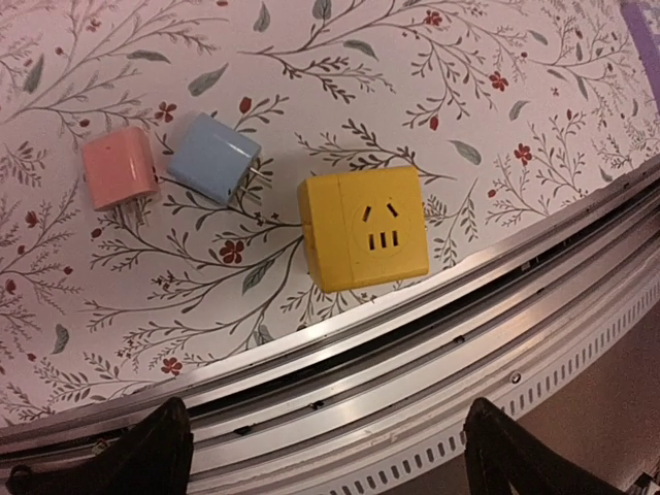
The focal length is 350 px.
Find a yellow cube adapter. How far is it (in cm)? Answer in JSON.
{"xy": [363, 217], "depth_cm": 17.2}
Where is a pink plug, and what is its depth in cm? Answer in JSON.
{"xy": [118, 160], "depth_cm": 17.9}
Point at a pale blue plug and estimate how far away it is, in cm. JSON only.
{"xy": [211, 162], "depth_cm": 18.9}
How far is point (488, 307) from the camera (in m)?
0.257
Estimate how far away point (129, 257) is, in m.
0.209
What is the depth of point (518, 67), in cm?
24.8
